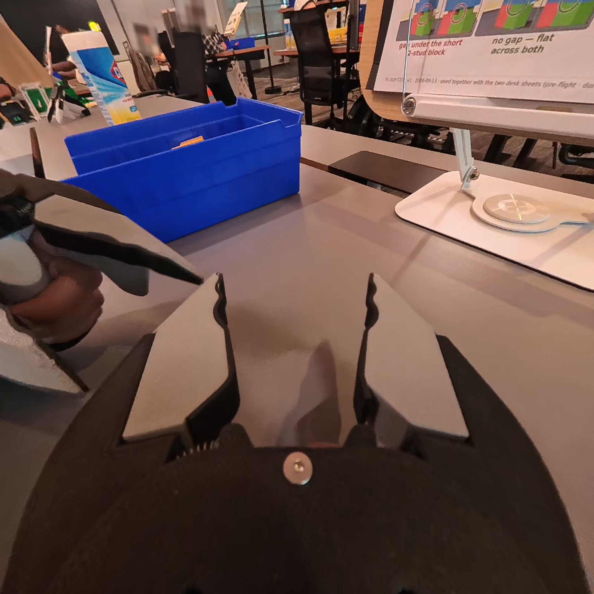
### Tell me the distance from the viewpoint to the point at (432, 102). In meters, please. Tell me briefly.
Around 0.199 metres.

### I need to know: is the point at (466, 562) nearer the camera than the point at (233, 201) is? Write 1 for yes and 0 for no.
1

### Is the point at (268, 286) at less than 0.46 metres from the camera? Write 1 for yes and 0 for no.
1

### Compute the norm of the vector from the point at (268, 286) to the point at (466, 562). In meters, please. Answer in a sentence.
The distance is about 0.229 metres.

### Compare the depth of the point at (368, 397) and the point at (36, 353). Which is farther? Answer in a sentence.
The point at (36, 353) is further away.

### What distance is the point at (88, 120) from the camera at in meters? Tell me briefly.
Close to 1.030 metres.

### The point at (88, 120) from the point at (432, 102), distance in meters? Tell me briefly.
Just about 1.402 metres.

